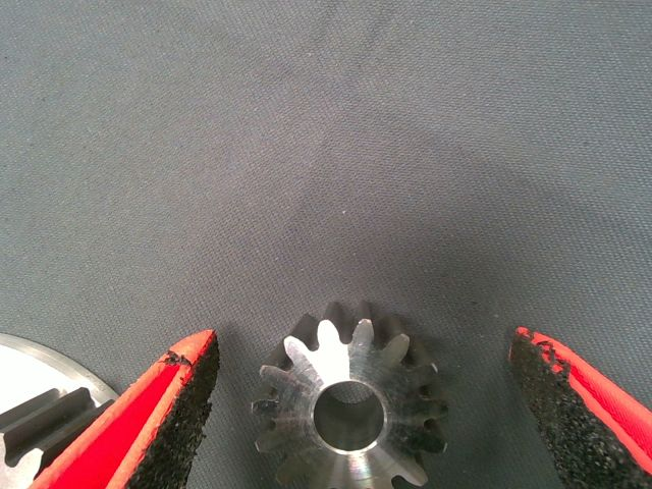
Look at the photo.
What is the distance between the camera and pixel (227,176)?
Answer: 10.6 centimetres
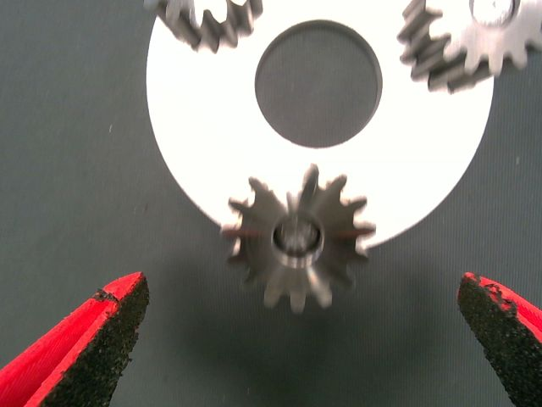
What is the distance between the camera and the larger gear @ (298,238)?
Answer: 10.6 centimetres
